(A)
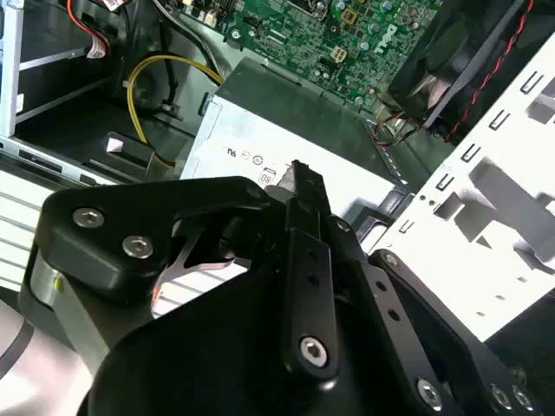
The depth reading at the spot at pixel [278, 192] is fourteen centimetres.
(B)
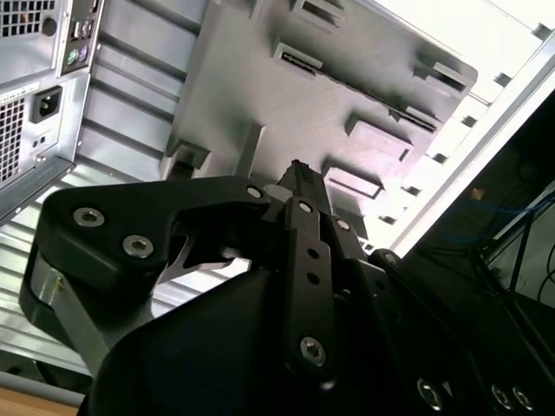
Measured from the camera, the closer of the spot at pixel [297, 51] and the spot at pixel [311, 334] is the spot at pixel [311, 334].
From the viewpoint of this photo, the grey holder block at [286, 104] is twenty-nine centimetres away.
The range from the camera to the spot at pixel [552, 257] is one hundred twenty-seven centimetres.
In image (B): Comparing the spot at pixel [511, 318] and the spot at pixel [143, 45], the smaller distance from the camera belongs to the spot at pixel [143, 45].
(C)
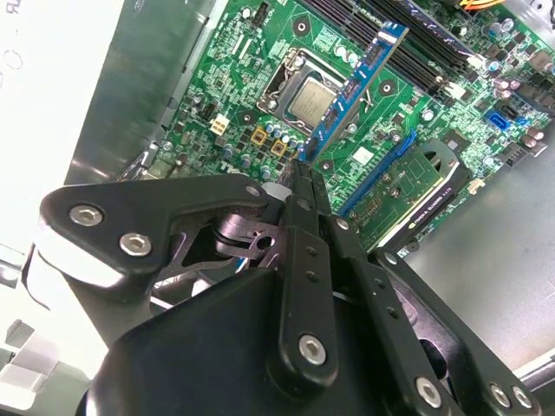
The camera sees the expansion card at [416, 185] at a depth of twenty-three centimetres.
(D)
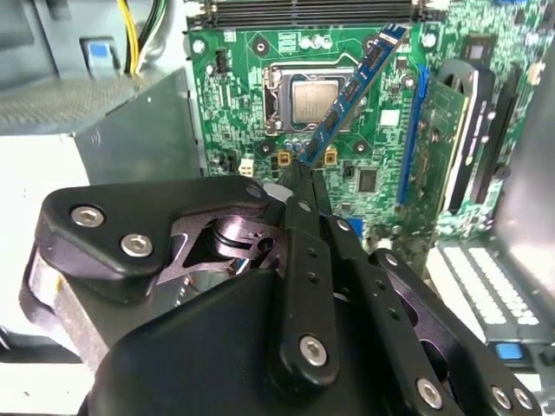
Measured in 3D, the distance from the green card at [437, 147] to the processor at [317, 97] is nine centimetres.
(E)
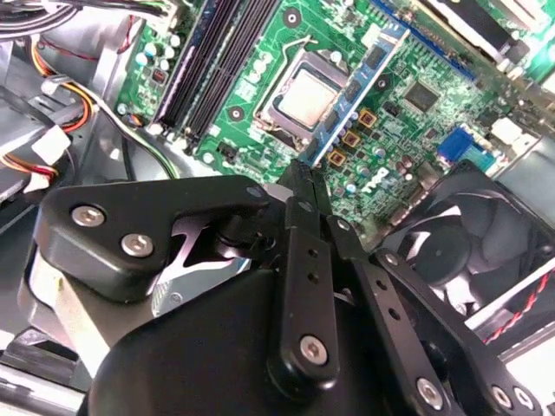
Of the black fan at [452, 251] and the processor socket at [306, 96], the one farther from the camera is the processor socket.
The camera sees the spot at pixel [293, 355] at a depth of six centimetres.
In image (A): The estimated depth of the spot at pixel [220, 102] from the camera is twenty centimetres.
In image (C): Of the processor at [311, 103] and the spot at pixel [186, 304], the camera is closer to the spot at pixel [186, 304].
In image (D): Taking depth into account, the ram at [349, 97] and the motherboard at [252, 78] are nine centimetres apart.
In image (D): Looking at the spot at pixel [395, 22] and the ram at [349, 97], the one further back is the spot at pixel [395, 22].
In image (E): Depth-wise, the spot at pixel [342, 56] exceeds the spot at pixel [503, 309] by eight centimetres.
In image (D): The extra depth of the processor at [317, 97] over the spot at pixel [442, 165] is four centimetres.
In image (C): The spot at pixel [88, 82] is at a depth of twelve centimetres.
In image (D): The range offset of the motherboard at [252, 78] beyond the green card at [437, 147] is three centimetres.
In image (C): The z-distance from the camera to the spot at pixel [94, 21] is eleven centimetres.
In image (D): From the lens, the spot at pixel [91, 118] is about fifteen centimetres away.
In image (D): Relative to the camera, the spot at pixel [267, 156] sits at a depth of twenty-eight centimetres.
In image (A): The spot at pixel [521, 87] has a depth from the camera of eighteen centimetres.
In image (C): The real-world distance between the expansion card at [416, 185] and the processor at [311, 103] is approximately nine centimetres.
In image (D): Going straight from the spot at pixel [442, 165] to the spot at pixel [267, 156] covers thirteen centimetres.
